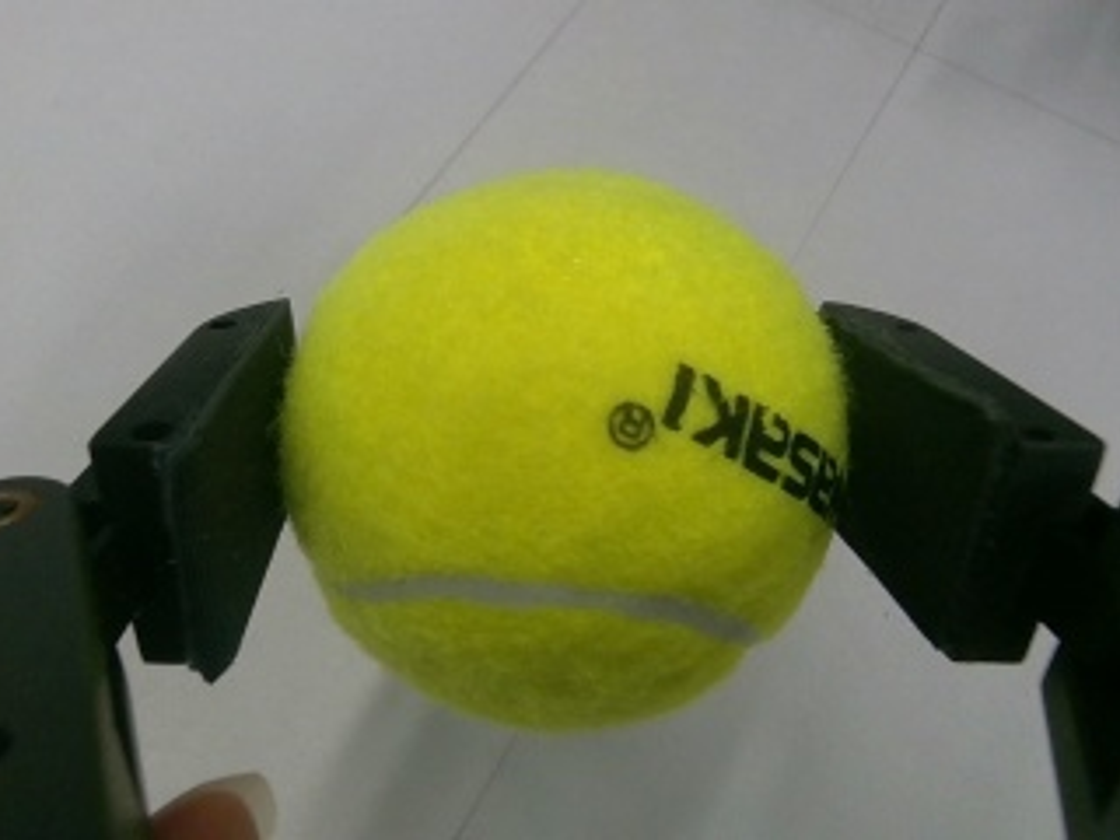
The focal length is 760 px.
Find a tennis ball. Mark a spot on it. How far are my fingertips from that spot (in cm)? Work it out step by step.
Where the fingertips would meet: pixel (537, 387), depth ≈ 10.8 cm
Tennis ball: pixel (561, 411), depth ≈ 7.8 cm
Ahead = object depth - fingertip depth = 7.8 - 10.8 = -3.0 cm
Right of the fingertips ≈ 0.1 cm
Down from the fingertips ≈ 0.4 cm
Total distance = √(ahead² + right² + down²) = √((-3.0)² + 0.1² + 0.4²) = 3.0 cm
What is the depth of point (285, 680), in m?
0.16
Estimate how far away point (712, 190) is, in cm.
20.4
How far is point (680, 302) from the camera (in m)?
0.08
